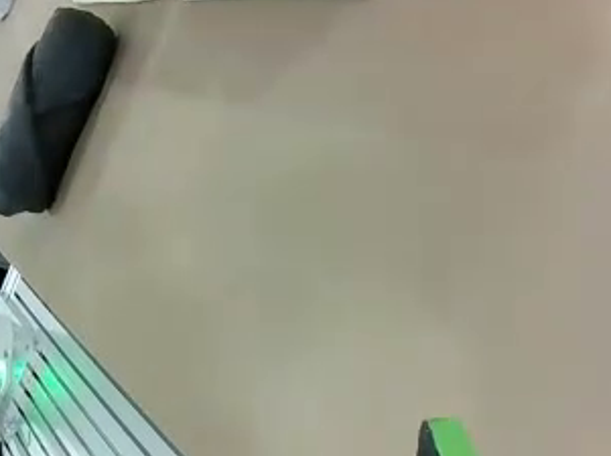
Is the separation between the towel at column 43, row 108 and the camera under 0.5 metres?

No

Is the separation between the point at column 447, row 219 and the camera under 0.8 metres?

Yes

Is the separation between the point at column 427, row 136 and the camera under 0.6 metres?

Yes

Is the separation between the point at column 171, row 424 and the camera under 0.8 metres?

Yes

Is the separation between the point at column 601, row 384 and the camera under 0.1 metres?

No

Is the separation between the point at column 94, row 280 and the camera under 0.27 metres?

No

